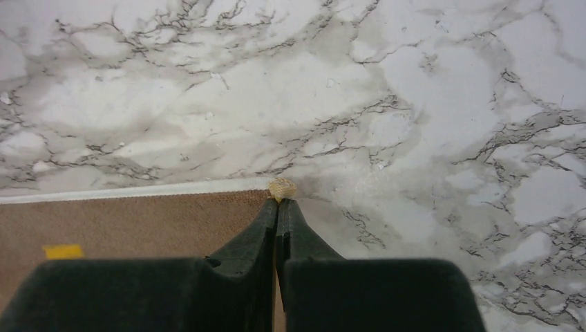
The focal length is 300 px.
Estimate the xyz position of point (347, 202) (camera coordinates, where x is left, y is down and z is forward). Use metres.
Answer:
(-0.041, 0.026, 0.232)

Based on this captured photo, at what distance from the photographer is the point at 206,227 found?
231 mm

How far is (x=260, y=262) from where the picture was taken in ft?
0.241

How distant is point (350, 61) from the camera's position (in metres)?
0.240

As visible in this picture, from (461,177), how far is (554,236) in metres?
0.078

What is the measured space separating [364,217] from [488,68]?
0.150 m

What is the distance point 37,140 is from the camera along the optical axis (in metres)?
0.260

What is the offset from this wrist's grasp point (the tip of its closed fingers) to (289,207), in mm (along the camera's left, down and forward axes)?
(-5, -2, -20)

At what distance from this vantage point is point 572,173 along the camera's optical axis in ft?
0.719

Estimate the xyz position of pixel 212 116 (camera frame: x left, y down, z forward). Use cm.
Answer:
(6.8, -4.2, 24.7)

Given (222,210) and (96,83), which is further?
(96,83)

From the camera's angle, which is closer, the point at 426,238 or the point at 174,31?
the point at 426,238

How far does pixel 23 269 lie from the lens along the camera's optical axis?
0.836ft

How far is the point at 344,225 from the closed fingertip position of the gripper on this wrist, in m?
0.097

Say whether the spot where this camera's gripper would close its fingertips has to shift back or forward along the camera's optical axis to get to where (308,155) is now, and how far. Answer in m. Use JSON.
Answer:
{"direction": "forward", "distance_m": 0.088}

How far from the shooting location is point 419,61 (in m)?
0.235

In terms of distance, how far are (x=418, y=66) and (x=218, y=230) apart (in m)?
0.201

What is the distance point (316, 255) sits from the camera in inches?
3.11

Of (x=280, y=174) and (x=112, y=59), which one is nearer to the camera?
(x=280, y=174)

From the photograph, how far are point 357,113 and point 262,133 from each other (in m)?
0.077

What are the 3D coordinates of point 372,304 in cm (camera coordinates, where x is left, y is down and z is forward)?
(-0.8, 1.4, 3.1)

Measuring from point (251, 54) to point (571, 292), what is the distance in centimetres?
30.0

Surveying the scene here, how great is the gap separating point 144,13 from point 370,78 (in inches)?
8.04

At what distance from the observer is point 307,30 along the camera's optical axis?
245 mm

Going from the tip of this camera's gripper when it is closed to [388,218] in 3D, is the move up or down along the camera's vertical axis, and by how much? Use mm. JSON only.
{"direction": "down", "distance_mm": 20}
